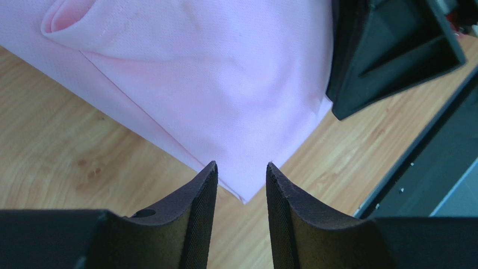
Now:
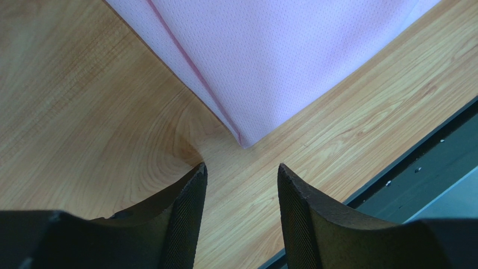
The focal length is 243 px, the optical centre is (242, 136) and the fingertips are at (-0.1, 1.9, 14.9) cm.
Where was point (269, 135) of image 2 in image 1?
[260, 191]
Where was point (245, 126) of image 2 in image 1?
[242, 189]
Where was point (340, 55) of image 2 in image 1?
[291, 134]
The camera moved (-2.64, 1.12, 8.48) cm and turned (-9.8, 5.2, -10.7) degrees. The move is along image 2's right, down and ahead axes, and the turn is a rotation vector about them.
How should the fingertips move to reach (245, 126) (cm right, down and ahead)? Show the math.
Same point in image 1: (242, 189)
Lens distortion: small
Corrected for the turn = (242, 189) rotated by (9.8, -5.2, 10.7) degrees = (214, 144)
Parallax in x = 214 - 245 = -31 px
Pixels from centre = 214 - 242 = -28 px
Depth = (focal length · move right - pixels from centre · move ahead) / parallax = (243 · (-2.64) - (-28) · 8.48) / (-31) = (-641.52 - (-237.44)) / (-31) = -404.08 / (-31) = 13.0 cm
Right of the camera = (x - centre x) · depth / focal length = (245 - 242) · 13.0 / 243 = 0.2 cm
Down from the camera = (y - centre y) · depth / focal length = (126 - 136) · 13.0 / 243 = -0.5 cm
Offset = (right, down, depth) - fingertips = (0.2, -0.5, 13.0) - (-0.1, 1.9, 14.9) = (0.3, -2.4, -1.9) cm
Between the fingers? no
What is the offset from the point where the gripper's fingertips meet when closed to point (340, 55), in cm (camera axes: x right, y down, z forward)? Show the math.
Same point in image 1: (291, 134)
Lens distortion: small
Corrected for the turn = (291, 134) rotated by (9.8, -5.2, 10.7) degrees = (272, 100)
Parallax in x = 272 - 340 = -68 px
Pixels from centre = 272 - 242 = 30 px
Depth = (focal length · move right - pixels from centre · move ahead) / parallax = (243 · (-2.64) - 30 · 8.48) / (-68) = (-641.52 - 254.4) / (-68) = -895.92 / (-68) = 13.2 cm
Right of the camera = (x - centre x) · depth / focal length = (340 - 242) · 13.2 / 243 = 5.3 cm
Down from the camera = (y - centre y) · depth / focal length = (55 - 136) · 13.2 / 243 = -4.4 cm
Offset = (right, down, depth) - fingertips = (5.3, -4.4, 13.2) - (-0.1, 1.9, 14.9) = (5.4, -6.3, -1.7) cm
Between the fingers? no
